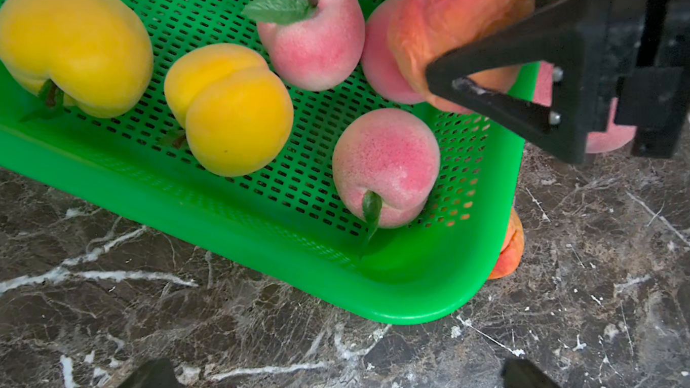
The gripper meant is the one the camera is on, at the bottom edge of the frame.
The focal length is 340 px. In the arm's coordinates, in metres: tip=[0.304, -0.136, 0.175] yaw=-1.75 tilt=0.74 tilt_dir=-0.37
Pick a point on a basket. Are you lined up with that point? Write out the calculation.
Basket: at (328, 279)
Where the gripper would land if lowered straight down: (297, 315)
Gap right in the image ≈ 0.008 m
Gap up in the image ≈ 0.024 m
Image right, in the arm's axes = (cos(yaw), sin(yaw)) = (cos(-1.75), sin(-1.75)) = (-0.178, -0.984)
Image up, in the arm's axes = (-sin(yaw), cos(yaw)) = (0.984, -0.178)
Move = gap right × image right + gap up × image up = 0.008 × (-0.178, -0.984) + 0.024 × (0.984, -0.178) = (0.022, -0.012) m
New position = tip + move = (0.304, -0.136) + (0.022, -0.012) = (0.326, -0.148) m
Distance to move = √(0.022² + (-0.012)²) = 0.025 m
Lined up (within 0.02 m)? 0.025 ≥ 0.02, so no
